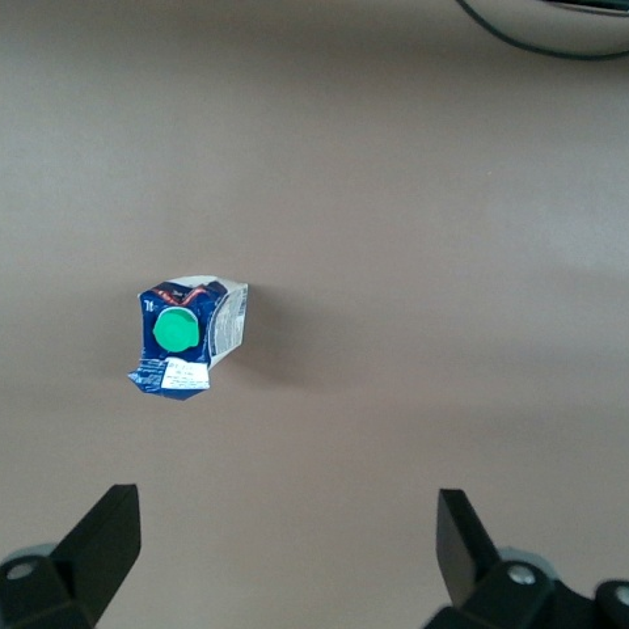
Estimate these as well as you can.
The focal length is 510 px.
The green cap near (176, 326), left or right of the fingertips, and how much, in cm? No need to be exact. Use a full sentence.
The lateral shift required before the jaws line up with the green cap near (176, 326) is 10 cm to the left.
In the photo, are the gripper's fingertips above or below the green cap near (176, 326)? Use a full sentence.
The gripper's fingertips appear below the green cap near (176, 326) in the photo.
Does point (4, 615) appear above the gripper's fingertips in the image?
No.
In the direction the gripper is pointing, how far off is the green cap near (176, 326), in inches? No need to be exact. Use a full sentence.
The forward offset of the green cap near (176, 326) from the gripper's fingertips along the tool axis is 9 in.
